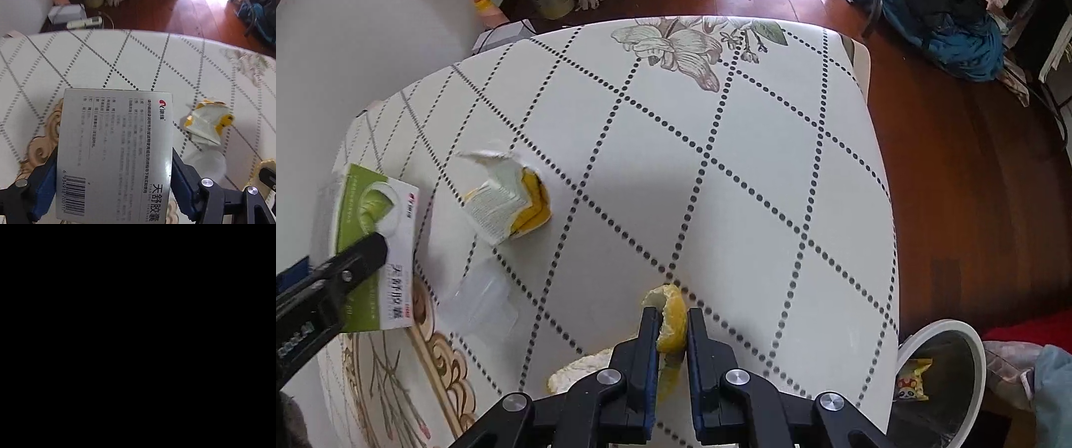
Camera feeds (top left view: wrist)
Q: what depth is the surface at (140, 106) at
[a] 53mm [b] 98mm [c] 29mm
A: b
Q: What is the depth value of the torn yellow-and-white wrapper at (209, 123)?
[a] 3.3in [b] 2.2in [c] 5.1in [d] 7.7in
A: d
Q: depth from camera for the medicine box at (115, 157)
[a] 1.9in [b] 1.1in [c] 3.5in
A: c
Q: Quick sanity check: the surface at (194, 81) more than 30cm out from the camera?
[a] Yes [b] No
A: b
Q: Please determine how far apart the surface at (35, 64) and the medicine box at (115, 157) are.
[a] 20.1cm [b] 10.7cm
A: a
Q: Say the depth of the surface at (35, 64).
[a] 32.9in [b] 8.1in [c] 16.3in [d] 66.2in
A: b
